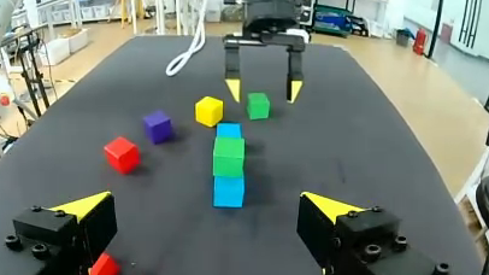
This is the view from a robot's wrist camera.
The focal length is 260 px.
Poking the red cube @ <121, 152> so it moves away from the image's vertical centre line: left or right side?
right
Tapping the centred yellow cube @ <210, 109> on its right side as the camera sees it: will that move the centred yellow cube @ <210, 109> away from the red cube @ <121, 152>?
no
To make the centred yellow cube @ <210, 109> as far from the camera as the green cube @ <228, 148>, which way would the centred yellow cube @ <210, 109> need to move, toward the camera or away from the camera?
toward the camera
Flicking between left and right images of a stereo camera here, which would appear to jump less: the green cube @ <228, 148> or the centred yellow cube @ <210, 109>?
the centred yellow cube
